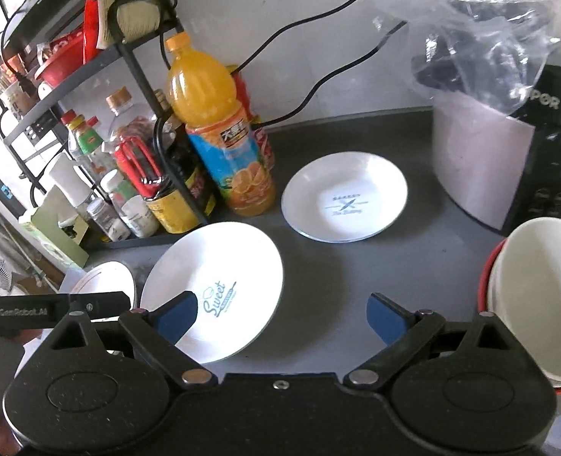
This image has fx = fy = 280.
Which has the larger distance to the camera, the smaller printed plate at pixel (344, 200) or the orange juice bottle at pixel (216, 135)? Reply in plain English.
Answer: Between the smaller printed plate at pixel (344, 200) and the orange juice bottle at pixel (216, 135), the greater distance from the camera belongs to the smaller printed plate.
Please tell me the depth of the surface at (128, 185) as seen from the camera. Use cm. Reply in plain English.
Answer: The camera is separated from the surface at (128, 185) by 43.5 cm.
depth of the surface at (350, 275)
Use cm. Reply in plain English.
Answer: The surface at (350, 275) appears at a camera distance of 33.9 cm.
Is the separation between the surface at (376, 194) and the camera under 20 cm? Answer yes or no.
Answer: no
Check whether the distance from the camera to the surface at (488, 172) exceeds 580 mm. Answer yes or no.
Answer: no
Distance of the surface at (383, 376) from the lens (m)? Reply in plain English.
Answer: The range from the camera to the surface at (383, 376) is 0.055 m.
